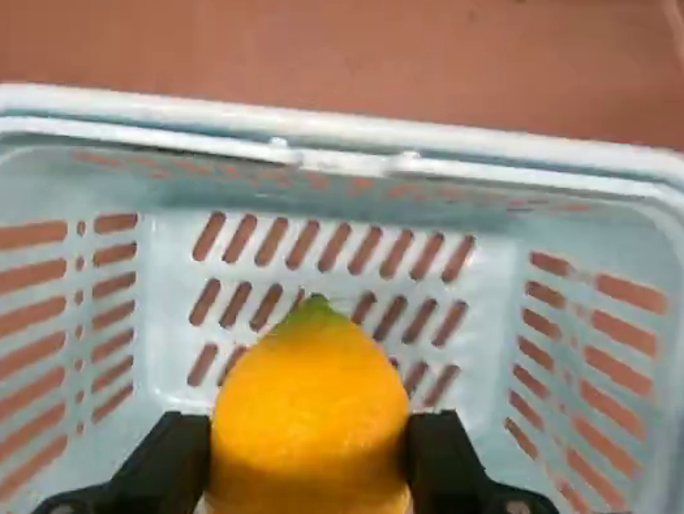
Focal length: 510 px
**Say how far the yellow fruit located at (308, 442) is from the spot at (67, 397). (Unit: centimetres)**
20.5 cm

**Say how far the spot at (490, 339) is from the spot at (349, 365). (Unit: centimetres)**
25.0 cm

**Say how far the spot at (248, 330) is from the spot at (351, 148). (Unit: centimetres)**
21.9 cm

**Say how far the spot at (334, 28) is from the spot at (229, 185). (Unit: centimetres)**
12.4 cm

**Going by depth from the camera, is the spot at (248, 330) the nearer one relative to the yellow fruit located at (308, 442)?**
no

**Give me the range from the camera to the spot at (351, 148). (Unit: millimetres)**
174 mm

